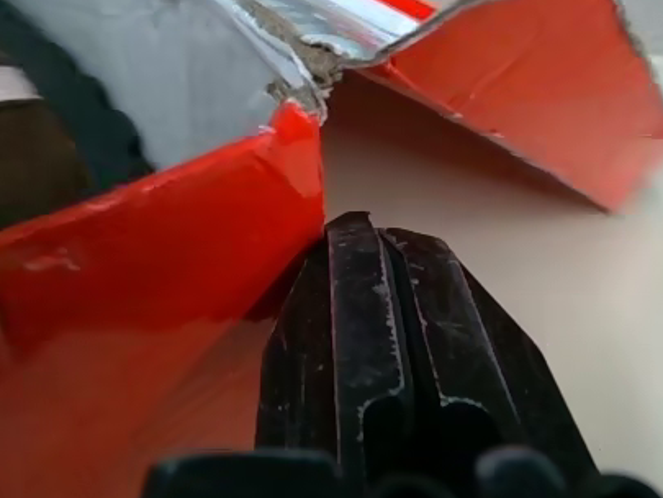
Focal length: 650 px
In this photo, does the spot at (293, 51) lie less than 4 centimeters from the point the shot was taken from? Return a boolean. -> false
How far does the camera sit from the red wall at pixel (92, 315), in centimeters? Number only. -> 7.1
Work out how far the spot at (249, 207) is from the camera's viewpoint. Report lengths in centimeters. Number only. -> 7.3
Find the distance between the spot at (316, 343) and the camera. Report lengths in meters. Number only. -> 0.067
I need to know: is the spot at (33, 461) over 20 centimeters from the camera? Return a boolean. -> false
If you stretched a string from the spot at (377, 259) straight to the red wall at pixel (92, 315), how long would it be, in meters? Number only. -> 0.033
